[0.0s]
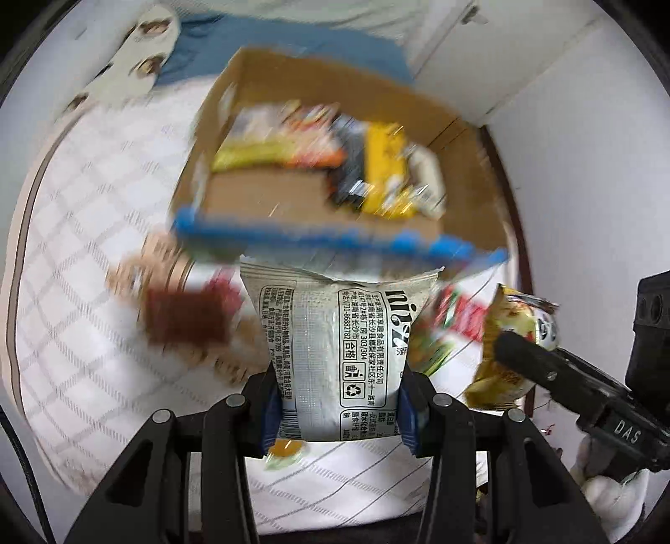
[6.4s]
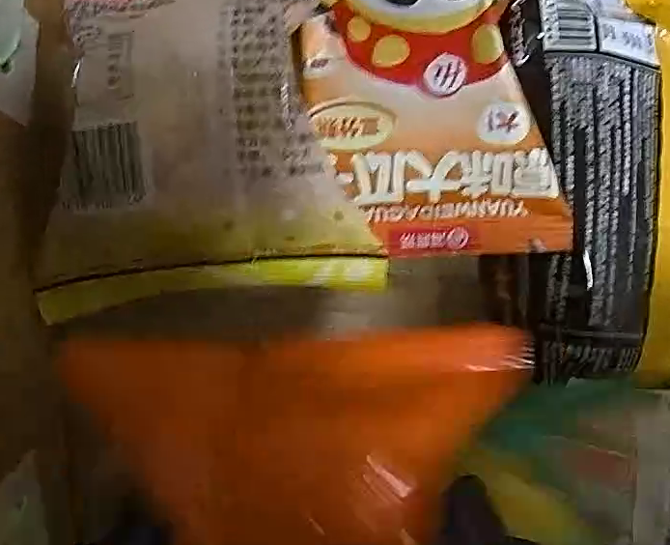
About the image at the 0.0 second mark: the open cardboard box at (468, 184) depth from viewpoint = 321 millimetres
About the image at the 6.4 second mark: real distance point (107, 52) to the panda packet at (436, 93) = 84 millimetres
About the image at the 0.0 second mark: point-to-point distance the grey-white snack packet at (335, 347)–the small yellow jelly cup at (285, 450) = 261 millimetres
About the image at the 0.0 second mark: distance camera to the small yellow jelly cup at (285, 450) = 266 millimetres
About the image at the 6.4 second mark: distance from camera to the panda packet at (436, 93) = 153 millimetres
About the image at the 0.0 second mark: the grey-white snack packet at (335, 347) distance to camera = 90 millimetres
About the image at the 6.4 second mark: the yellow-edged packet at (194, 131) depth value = 122 millimetres
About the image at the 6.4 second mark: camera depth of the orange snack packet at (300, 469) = 84 millimetres
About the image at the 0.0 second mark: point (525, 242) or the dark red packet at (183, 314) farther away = Point (525, 242)
